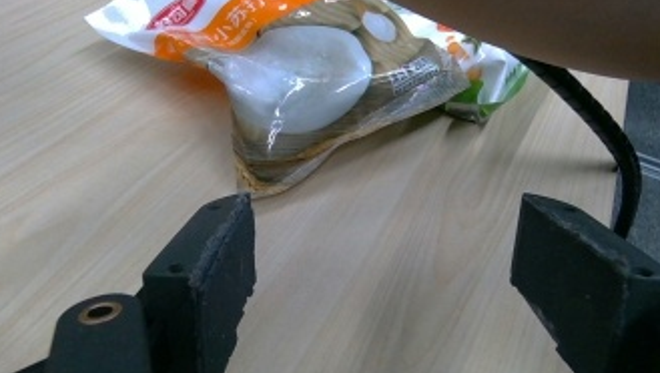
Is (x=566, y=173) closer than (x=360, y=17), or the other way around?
(x=566, y=173)

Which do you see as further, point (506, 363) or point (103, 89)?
point (103, 89)

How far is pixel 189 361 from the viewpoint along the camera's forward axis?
71mm

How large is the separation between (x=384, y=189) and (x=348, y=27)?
103 millimetres

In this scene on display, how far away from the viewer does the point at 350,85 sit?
235mm

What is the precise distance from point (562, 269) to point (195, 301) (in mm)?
69

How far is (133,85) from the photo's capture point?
289 millimetres

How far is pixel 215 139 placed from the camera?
10.12 inches

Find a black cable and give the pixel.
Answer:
(602, 127)

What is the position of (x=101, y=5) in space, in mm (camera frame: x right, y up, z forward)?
(-183, 145, 358)

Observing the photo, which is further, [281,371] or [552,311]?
[281,371]

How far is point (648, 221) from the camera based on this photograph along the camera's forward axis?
1043 millimetres

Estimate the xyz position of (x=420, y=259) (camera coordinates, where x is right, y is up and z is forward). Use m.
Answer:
(0.043, -0.035, 0.206)

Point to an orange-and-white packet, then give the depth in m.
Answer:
(293,67), 0.247 m

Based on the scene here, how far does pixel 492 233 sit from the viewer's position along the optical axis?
0.22 m

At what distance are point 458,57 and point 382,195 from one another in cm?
10.1

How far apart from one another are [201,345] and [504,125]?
0.833ft

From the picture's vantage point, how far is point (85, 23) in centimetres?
33.8

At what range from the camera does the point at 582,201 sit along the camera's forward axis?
0.772ft
